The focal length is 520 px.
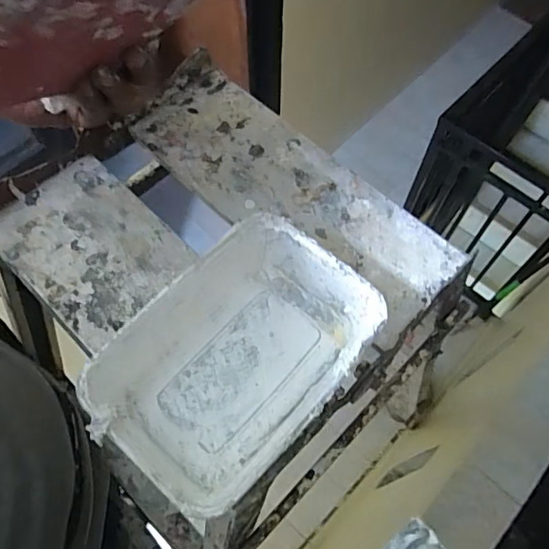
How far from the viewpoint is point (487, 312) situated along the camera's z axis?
2612 mm

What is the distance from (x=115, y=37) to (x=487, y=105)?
2224 mm

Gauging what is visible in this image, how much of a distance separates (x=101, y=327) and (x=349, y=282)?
0.175 metres

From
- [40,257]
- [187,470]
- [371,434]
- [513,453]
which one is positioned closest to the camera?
[187,470]

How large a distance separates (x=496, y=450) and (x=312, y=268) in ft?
3.100

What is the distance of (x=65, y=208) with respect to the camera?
0.411 meters

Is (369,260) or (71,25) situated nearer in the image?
(71,25)

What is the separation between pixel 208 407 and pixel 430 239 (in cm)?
20.7

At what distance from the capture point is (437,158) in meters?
2.189

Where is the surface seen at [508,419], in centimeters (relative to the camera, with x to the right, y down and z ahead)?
(52.9, 32.8, 117.4)

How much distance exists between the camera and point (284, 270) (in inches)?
15.02

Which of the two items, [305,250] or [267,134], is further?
[267,134]

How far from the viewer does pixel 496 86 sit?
2187 millimetres

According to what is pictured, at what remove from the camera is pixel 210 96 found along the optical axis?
1.539ft

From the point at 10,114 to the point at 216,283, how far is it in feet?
0.643

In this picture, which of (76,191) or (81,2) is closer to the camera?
(81,2)

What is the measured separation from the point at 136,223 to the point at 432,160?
6.623ft

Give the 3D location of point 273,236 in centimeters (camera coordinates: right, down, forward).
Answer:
(-0.1, -2.6, 35.8)

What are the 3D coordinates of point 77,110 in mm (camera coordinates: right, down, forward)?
(-147, -123, 389)

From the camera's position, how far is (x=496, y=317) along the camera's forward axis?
2.637 m

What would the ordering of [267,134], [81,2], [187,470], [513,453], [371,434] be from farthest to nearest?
[371,434]
[513,453]
[267,134]
[187,470]
[81,2]

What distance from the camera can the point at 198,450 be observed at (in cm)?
32.5

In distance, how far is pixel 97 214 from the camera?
410 millimetres
